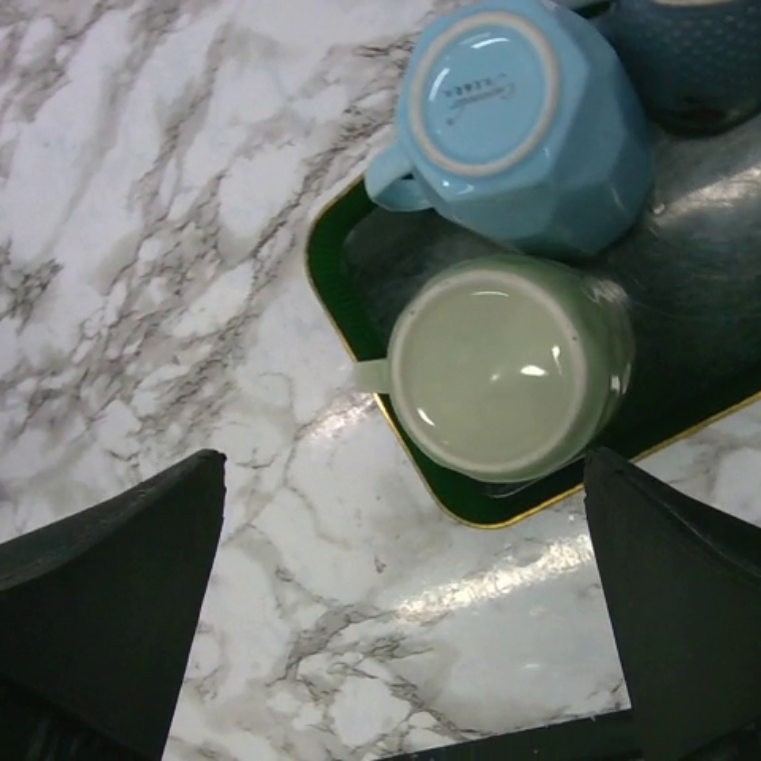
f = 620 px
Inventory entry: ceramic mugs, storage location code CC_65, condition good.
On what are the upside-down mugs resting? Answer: The upside-down mugs are resting on a tray.
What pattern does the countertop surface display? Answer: The countertop displays a veined, marble-like pattern.
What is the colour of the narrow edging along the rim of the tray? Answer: Gold
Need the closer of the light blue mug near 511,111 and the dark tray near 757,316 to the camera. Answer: The light blue mug
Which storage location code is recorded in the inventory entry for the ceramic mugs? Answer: CC_65
